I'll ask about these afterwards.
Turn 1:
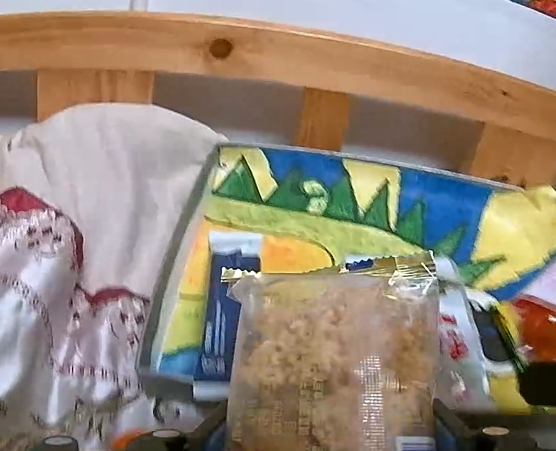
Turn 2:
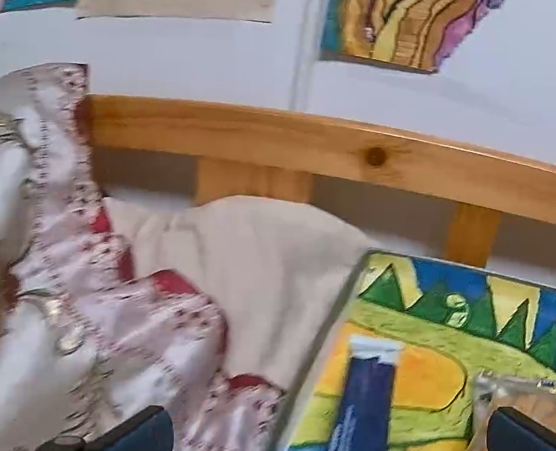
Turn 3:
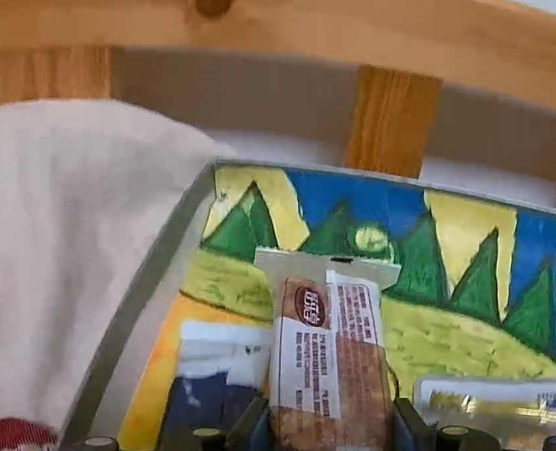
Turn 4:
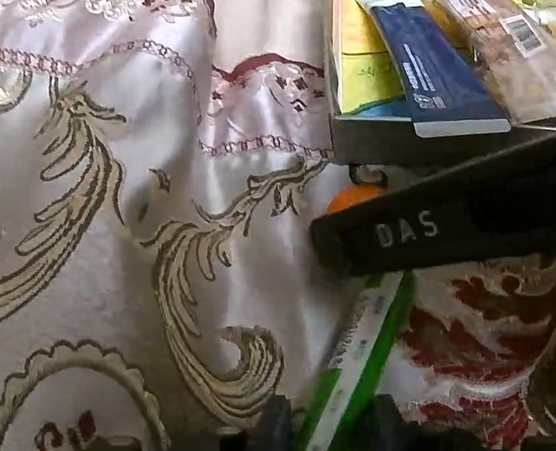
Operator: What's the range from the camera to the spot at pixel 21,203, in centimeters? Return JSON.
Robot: {"estimate_cm": 16.1}
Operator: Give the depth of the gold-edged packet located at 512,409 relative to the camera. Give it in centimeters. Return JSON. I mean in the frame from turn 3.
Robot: {"estimate_cm": 19.0}
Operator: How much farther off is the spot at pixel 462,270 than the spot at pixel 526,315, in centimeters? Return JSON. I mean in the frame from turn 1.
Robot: {"estimate_cm": 20.1}
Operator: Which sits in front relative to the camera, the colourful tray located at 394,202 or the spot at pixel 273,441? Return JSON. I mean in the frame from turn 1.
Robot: {"estimate": "spot at pixel 273,441"}
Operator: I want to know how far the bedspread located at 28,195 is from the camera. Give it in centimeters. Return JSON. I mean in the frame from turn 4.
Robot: {"estimate_cm": 16.2}
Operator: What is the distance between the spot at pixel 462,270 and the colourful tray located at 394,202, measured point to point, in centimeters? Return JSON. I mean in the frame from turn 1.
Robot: {"estimate_cm": 9.2}
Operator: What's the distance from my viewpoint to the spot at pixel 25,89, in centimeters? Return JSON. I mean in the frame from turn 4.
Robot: {"estimate_cm": 23.1}
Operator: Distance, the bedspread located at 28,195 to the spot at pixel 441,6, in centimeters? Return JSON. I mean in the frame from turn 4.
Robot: {"estimate_cm": 25.0}
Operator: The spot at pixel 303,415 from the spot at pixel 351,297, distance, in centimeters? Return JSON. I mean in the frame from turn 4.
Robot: {"estimate_cm": 5.9}
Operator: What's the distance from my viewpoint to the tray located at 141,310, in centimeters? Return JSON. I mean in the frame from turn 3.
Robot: {"estimate_cm": 21.8}
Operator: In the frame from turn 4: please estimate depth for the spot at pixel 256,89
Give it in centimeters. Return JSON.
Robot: {"estimate_cm": 27.6}
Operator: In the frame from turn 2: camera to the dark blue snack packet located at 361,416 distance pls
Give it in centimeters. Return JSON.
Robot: {"estimate_cm": 31.7}
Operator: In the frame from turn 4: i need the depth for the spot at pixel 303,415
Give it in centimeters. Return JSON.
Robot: {"estimate_cm": 14.1}
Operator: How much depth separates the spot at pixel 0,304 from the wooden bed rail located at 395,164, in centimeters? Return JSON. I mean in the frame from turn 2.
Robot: {"estimate_cm": 13.1}
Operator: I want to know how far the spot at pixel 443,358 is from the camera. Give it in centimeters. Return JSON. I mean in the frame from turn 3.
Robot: {"estimate_cm": 21.6}
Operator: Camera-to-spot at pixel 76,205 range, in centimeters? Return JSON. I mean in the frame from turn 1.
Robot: {"estimate_cm": 36.9}
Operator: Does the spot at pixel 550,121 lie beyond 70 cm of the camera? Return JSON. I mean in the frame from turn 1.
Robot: {"estimate": false}
